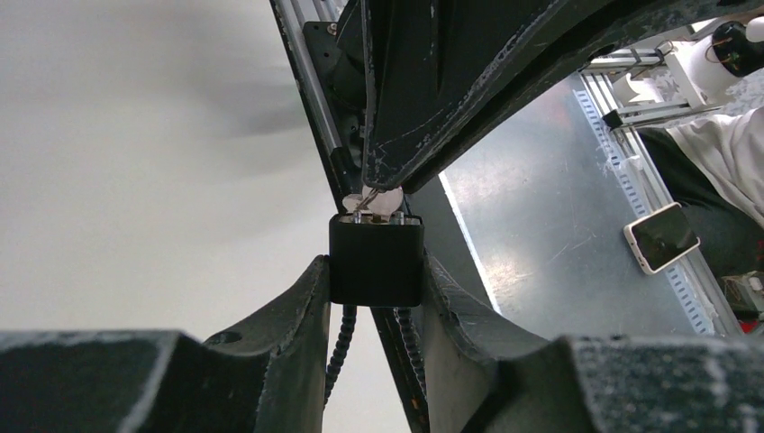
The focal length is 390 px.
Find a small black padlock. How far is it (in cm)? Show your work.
Position in the image: (375, 247)
Opposite edges: (329, 259), (423, 259)
Apparent size = 423 − 329 = 94 px
Physical size ≈ 3.3 cm
Depth = focal length × physical size / apparent size = 390 × 3.3 / 94 = 13.7 cm
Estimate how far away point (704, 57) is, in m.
0.766
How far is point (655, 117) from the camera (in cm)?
71.3
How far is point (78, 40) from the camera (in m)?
0.364
